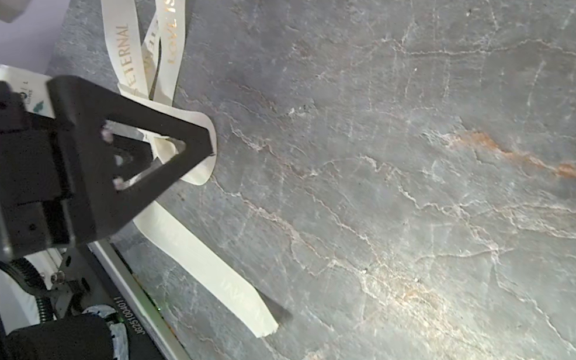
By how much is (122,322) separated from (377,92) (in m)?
0.281

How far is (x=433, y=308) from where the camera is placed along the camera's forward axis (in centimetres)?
20.3

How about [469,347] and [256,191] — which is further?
[256,191]

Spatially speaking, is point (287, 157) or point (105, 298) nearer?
point (287, 157)

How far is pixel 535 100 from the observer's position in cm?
17.0

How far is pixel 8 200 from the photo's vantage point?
0.615 feet

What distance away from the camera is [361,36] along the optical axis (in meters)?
0.241

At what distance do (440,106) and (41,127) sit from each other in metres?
0.182

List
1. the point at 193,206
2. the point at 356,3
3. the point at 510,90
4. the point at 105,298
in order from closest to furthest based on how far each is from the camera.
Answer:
the point at 510,90, the point at 356,3, the point at 193,206, the point at 105,298

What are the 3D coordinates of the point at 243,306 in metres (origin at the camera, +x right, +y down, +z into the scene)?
(-0.027, 0.083, 0.299)

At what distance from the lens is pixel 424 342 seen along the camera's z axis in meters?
0.206

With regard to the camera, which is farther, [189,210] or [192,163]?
[189,210]

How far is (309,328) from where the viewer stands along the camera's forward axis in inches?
10.23

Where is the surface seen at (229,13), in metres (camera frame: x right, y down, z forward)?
(-0.040, -0.119, 0.323)

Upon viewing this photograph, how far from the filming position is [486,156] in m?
0.186

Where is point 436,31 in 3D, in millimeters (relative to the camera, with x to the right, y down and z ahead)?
(83, -79, 207)

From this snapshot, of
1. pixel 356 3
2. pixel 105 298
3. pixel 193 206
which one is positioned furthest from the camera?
pixel 105 298

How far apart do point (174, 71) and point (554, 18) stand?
0.294m

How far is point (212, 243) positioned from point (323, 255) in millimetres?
103

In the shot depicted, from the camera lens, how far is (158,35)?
1.240 feet

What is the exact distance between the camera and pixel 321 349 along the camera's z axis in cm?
25.3

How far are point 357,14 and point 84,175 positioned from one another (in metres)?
0.164

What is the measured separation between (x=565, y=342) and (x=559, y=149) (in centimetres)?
8.6
